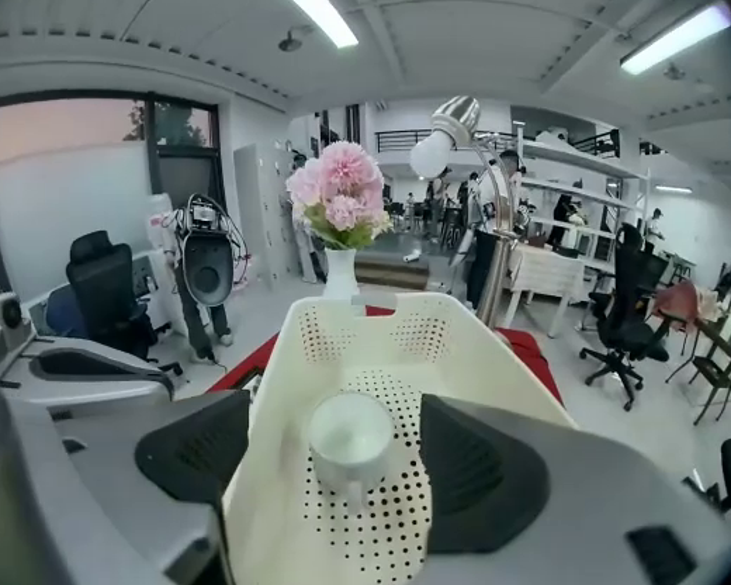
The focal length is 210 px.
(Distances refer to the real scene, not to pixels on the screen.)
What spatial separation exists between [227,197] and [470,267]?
10.244ft

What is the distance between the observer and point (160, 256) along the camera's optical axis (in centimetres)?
139.3

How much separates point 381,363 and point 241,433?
318 millimetres

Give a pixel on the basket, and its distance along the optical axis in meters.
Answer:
[371,332], 0.348 meters

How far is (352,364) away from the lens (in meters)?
0.36

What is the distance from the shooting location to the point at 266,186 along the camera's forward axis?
228.2 centimetres

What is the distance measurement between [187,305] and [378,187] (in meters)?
1.63

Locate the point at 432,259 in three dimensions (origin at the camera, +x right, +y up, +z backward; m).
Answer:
(1.103, 0.540, -3.457)

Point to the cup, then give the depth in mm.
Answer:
[350, 440], 163 mm

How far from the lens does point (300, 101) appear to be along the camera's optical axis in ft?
8.94

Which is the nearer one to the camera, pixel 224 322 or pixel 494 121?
pixel 224 322

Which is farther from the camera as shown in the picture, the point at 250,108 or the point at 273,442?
the point at 250,108

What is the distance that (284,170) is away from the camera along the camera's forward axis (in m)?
2.54

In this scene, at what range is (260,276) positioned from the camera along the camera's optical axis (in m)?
2.64

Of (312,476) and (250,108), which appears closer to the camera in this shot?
(312,476)

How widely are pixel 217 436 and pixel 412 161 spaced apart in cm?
32.2

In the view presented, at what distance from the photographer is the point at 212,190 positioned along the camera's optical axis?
2.22 metres

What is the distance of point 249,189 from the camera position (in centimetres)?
225.5

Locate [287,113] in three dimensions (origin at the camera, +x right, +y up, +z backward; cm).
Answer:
(-123.5, 307.6, -282.8)
